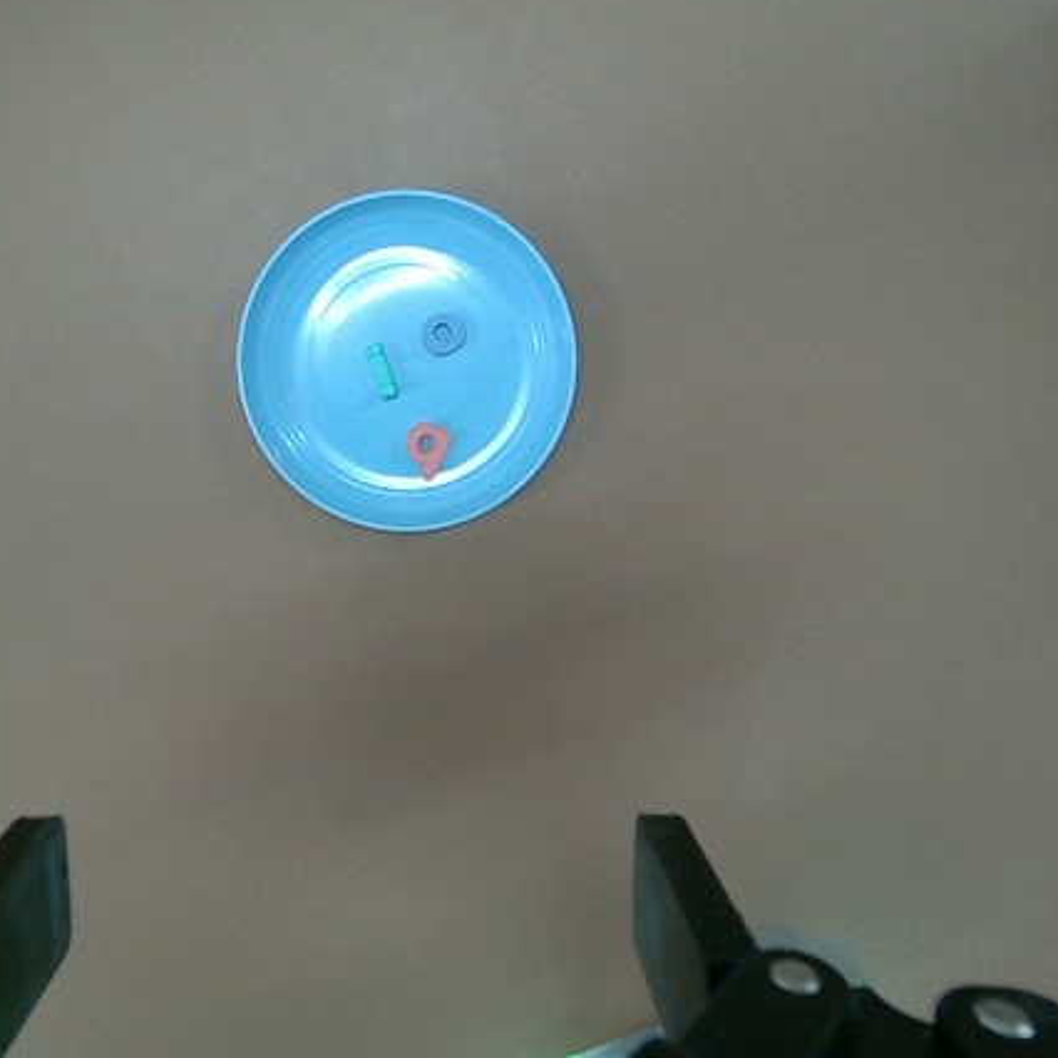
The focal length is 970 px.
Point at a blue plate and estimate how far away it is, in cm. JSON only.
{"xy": [411, 348], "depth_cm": 57.5}
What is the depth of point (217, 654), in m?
0.603
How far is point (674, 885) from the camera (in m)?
0.126
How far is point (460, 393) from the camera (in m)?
0.578
